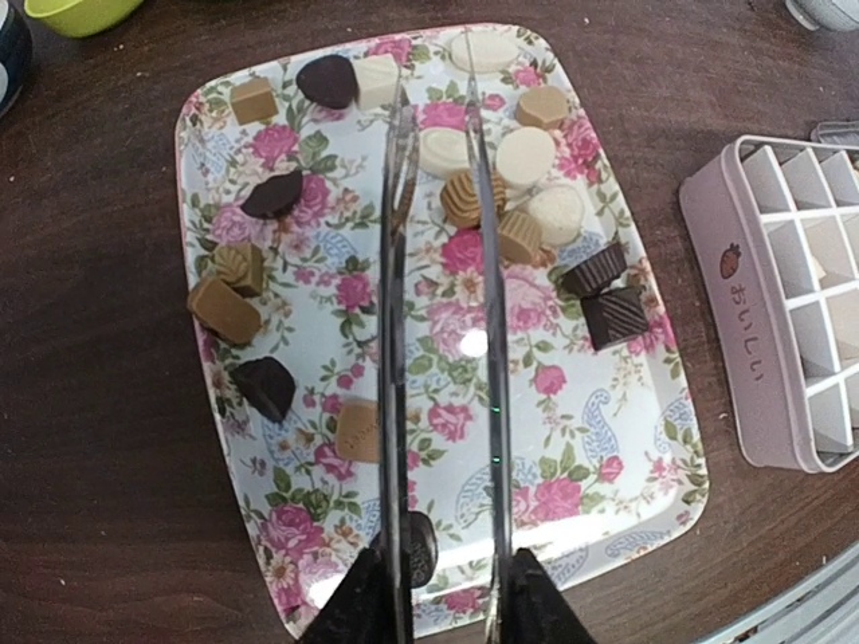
Judging by the image, which way, down or up, should the floral tray seen at column 610, row 475 go to reach the white chocolate seen at column 377, row 73?
=> up
For a robot that picked up the floral tray seen at column 610, row 475, which way would it carry it to reach the tan chocolate seen at column 216, row 305, left or right in the frame?
=> left
To land on the floral tray seen at column 610, row 475, should the tan chocolate seen at column 216, row 305 move up or down on screen?
=> down
Which side of the image would the white chocolate seen at column 377, row 73 move toward on its way to the floral tray seen at column 610, row 475, the left or the right?
=> right
